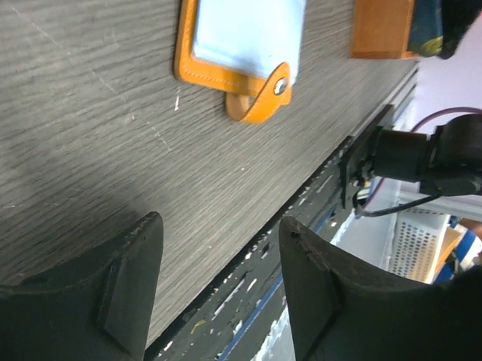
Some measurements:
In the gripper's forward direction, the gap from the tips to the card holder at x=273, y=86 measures 6.1 centimeters.
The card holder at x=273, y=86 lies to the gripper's right.
